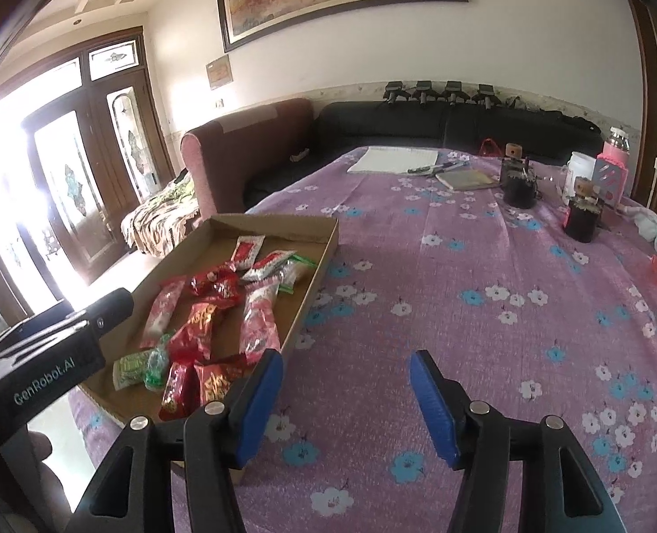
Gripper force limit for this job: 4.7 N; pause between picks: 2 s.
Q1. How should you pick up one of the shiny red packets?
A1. Grip it gently so that the wrapper doesn't tear and the contents aren't crushed.

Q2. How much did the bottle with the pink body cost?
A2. I can't tell its price from a photo.

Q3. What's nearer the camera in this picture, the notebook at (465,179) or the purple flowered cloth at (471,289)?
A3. the purple flowered cloth

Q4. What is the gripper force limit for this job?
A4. 4.7 N

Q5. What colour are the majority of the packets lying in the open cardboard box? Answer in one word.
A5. Red

